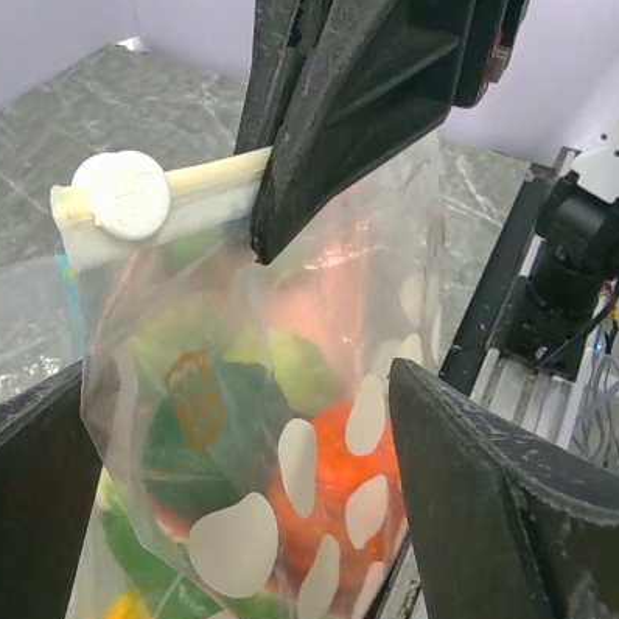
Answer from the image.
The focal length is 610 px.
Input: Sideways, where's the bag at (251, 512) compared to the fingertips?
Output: About 0.3 inches left, I think.
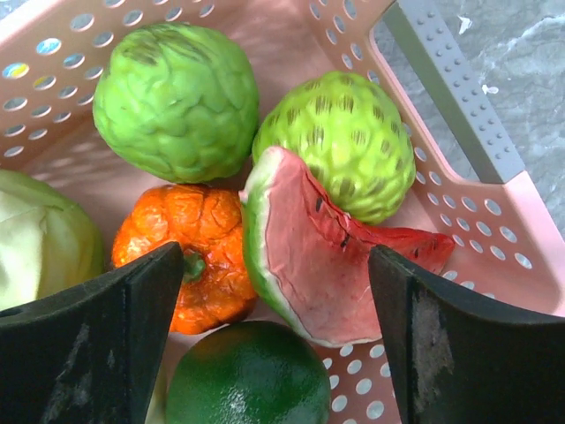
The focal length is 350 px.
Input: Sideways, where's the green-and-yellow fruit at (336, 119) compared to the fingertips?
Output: About 0.8 inches right, I think.
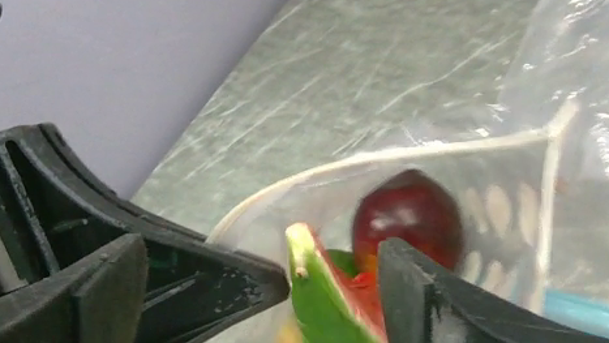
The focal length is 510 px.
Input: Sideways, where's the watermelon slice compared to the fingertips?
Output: About 1.0 inches right, I think.
